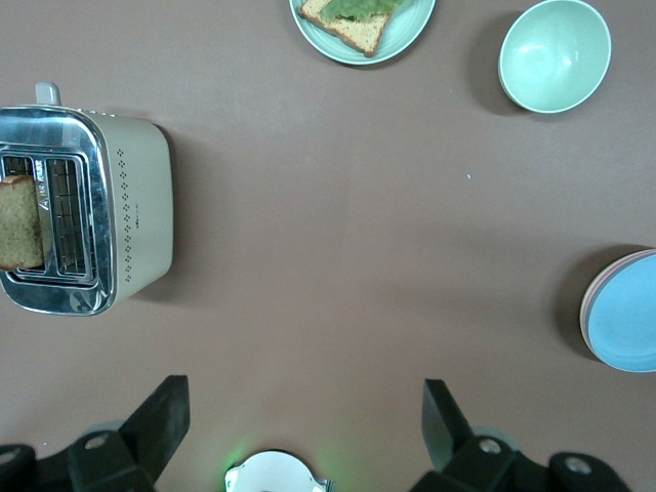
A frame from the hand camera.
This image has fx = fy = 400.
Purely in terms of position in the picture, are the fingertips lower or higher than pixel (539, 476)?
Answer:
higher
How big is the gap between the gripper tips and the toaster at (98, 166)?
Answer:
approximately 41.4 centimetres
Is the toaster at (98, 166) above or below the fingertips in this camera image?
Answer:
above
